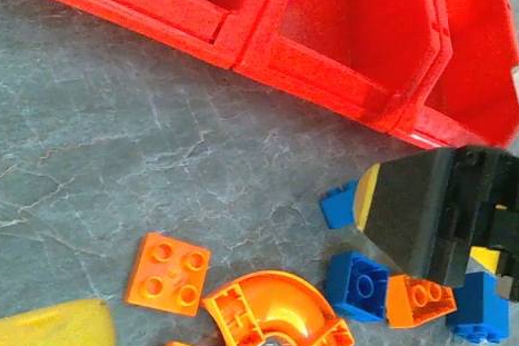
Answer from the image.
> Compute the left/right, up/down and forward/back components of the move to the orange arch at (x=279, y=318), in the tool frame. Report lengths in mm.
The fingertips will meet the orange arch at (x=279, y=318) after a gripper-frame move of 22 millimeters to the left, 99 millimeters down and 96 millimeters forward.
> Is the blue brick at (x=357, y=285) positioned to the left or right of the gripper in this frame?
Relative to the gripper, the blue brick at (x=357, y=285) is on the right.
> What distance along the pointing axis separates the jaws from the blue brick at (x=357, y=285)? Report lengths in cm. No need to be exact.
The approach depth from the fingertips to the blue brick at (x=357, y=285) is about 12 centimeters.
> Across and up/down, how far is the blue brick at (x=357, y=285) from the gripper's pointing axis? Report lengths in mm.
The sideways and vertical offset from the gripper's axis to the blue brick at (x=357, y=285) is 19 millimeters to the right and 103 millimeters down.
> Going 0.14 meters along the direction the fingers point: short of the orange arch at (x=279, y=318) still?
no
